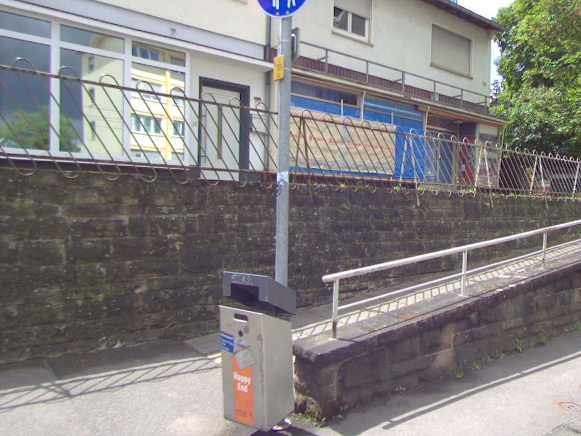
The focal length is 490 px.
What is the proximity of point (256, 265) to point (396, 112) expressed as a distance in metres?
10.1

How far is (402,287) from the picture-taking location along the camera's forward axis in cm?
657

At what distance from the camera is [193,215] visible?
5.39 m

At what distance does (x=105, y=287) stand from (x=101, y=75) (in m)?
1.97

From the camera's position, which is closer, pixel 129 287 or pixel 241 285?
pixel 129 287

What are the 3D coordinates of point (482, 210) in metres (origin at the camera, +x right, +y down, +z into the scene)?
(3.42, -0.12, 8.37)

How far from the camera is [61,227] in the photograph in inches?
185

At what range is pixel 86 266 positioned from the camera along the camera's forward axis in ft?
15.6

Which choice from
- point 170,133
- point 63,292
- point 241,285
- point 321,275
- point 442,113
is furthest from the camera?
point 442,113

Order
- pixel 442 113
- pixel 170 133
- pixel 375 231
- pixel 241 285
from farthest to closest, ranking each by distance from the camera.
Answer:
pixel 442 113 > pixel 375 231 > pixel 241 285 > pixel 170 133

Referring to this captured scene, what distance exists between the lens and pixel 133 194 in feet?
16.6

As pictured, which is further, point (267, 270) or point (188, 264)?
point (267, 270)

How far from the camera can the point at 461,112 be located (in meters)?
16.2

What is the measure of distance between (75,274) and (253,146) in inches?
310

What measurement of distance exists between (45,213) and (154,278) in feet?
3.68

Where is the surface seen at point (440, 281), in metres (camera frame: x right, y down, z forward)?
(2.16, 0.87, 6.82)

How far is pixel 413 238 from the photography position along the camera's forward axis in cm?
728

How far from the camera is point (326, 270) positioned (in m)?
6.27

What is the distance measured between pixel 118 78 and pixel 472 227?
590cm

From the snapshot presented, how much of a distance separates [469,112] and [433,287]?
11926mm

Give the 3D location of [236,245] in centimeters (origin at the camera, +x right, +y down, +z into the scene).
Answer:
(-59, 30, 565)

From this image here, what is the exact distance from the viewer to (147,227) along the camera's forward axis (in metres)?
5.10

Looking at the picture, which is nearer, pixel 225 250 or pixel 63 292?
pixel 63 292
